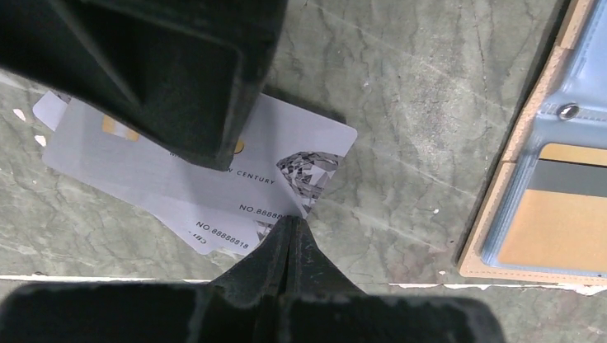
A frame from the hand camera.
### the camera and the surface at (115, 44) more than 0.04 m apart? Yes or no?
Yes

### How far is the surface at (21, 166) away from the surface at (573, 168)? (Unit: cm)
My estimate is 21.2 cm.

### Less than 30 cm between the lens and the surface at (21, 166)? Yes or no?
Yes

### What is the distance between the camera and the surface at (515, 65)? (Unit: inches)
The depth is 4.9 in.

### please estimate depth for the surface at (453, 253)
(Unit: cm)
Looks like 16.2 cm.

